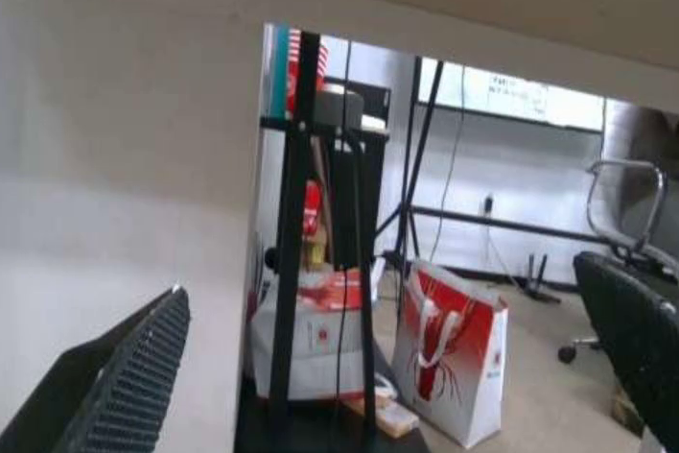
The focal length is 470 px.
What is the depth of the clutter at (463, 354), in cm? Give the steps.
Physical size ≈ 30.9 cm
Edges: (395, 350), (505, 358)
Size in pixels = sqrt((505 - 395)^2 + (358 - 350)^2) = 110 px
Distance from the camera = focal length * physical size / size in pixels = 470 * 30.9 / 110 = 132.0 cm
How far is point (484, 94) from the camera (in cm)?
259.9
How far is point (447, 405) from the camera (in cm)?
124.4
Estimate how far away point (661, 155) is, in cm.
165.7
